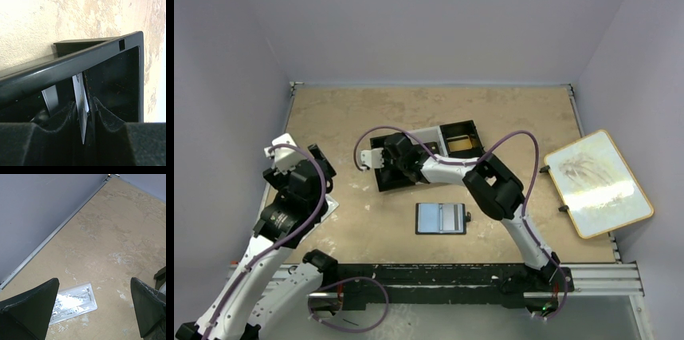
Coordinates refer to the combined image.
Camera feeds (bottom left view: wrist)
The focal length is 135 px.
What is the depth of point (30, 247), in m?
0.429
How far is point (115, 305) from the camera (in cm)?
37.9
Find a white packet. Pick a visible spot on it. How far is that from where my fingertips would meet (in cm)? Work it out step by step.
Where the fingertips would meet: pixel (94, 280), depth ≈ 14.8 cm
White packet: pixel (72, 302), depth ≈ 36.5 cm
Forward = object depth − fingertip depth = 36.5 − 14.8 = 21.7 cm
Right of the fingertips ≈ -7.1 cm
Down from the fingertips ≈ 9.6 cm
Total distance = √(forward² + right² + down²) = √(21.7² + (-7.1)² + 9.6²) = 24.8 cm
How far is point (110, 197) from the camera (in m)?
0.549
